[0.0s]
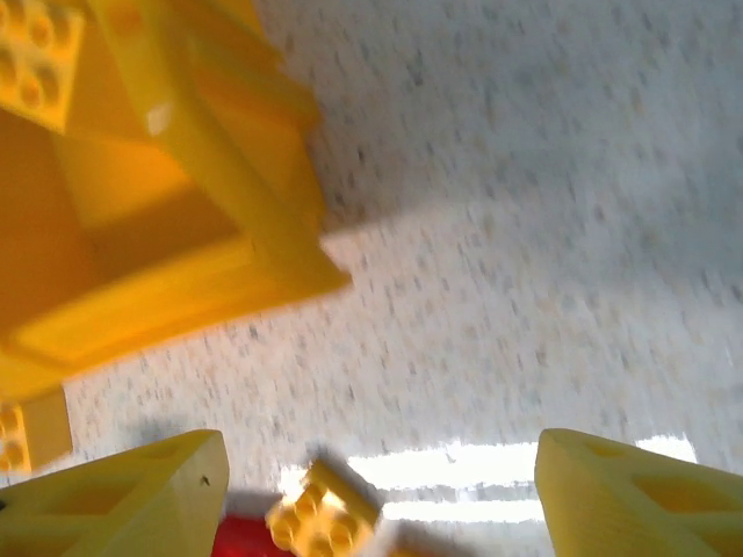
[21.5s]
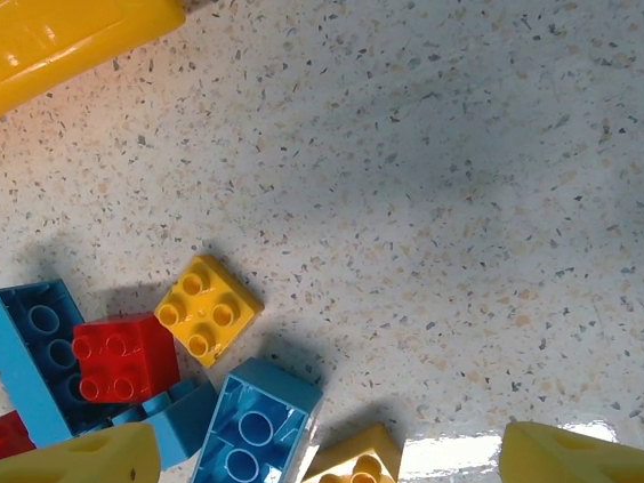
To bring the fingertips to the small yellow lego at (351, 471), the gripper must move one centimetre to the right, five centimetres down and four centimetres forward.
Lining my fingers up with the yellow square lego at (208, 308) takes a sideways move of four centimetres to the left.
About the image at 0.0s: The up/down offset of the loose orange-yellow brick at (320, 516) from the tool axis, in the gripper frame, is seven centimetres down.
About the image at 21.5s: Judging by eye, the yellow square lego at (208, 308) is seventeen centimetres from the camera.
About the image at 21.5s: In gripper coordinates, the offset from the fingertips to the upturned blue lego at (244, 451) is three centimetres to the left, five centimetres down and five centimetres forward.
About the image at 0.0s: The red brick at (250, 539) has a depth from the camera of seventeen centimetres.
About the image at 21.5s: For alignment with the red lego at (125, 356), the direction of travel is left.
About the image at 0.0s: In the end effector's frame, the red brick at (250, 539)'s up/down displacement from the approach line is nine centimetres down.
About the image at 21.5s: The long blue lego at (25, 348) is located thirteen centimetres from the end effector's fingertips.
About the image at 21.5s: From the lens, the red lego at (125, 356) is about seventeen centimetres away.
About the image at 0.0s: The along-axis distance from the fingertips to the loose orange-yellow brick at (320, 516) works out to four centimetres.
